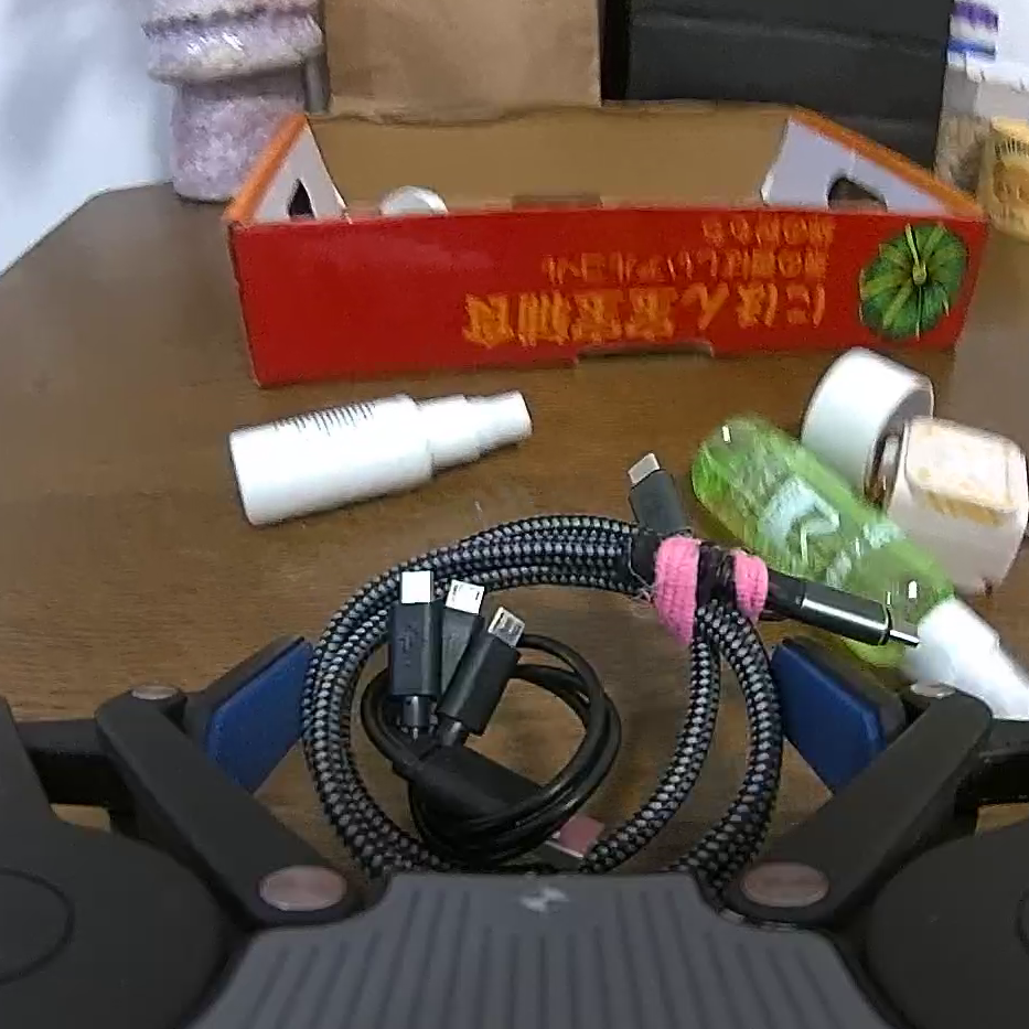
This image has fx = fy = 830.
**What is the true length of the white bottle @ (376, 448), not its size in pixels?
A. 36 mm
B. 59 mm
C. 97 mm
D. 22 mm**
C.

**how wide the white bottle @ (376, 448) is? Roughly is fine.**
29 mm

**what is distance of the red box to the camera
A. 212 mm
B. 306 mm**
B.

